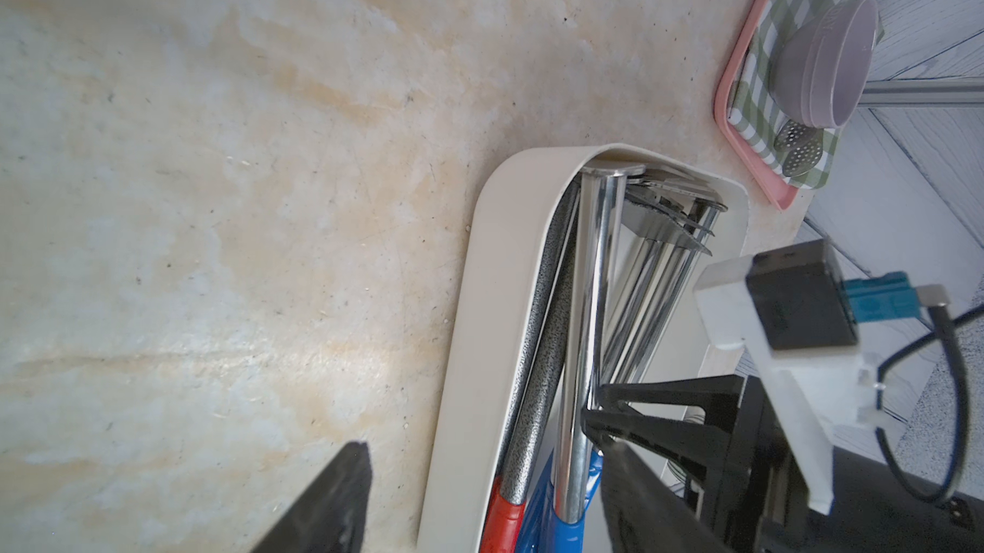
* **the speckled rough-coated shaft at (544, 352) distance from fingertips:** 0.130 m.
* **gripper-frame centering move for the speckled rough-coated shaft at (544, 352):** Right 0.043 m, then down 0.066 m.
